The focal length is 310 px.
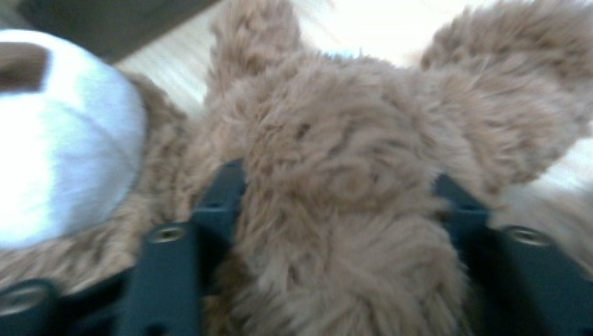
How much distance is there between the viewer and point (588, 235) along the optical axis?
0.148 m

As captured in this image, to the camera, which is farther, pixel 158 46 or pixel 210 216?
pixel 158 46

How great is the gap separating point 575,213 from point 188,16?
0.898ft

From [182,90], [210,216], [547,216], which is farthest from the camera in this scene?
[182,90]

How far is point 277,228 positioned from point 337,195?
1.8cm

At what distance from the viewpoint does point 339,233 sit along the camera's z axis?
76 millimetres

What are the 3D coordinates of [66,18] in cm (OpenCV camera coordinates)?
(-17.8, -11.5, 23.4)

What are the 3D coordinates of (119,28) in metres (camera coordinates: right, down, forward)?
(-0.133, -0.104, 0.227)

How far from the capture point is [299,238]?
77 mm

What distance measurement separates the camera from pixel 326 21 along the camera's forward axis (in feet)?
0.721

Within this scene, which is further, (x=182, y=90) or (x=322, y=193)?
(x=182, y=90)

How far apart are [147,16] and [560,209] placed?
0.967 feet

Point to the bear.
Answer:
(336,140)

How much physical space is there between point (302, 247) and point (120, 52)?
21.5 centimetres

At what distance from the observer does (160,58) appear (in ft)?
0.695

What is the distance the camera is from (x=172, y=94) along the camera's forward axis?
0.197 meters

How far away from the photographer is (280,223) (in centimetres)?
7.9

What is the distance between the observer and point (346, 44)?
0.210m
